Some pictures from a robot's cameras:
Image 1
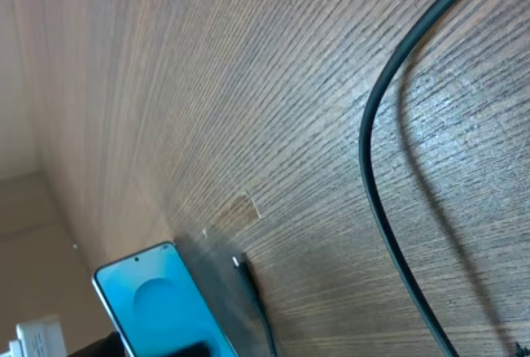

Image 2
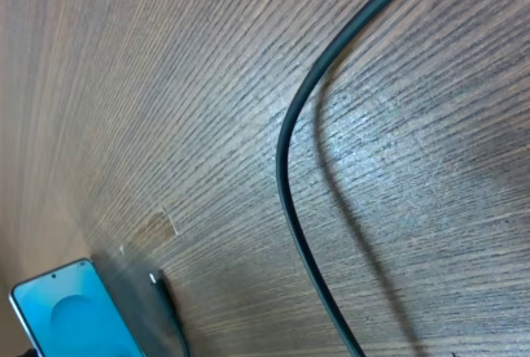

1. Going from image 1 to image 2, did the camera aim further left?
no
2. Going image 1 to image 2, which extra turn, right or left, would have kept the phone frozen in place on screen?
left
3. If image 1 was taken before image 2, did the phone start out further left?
no
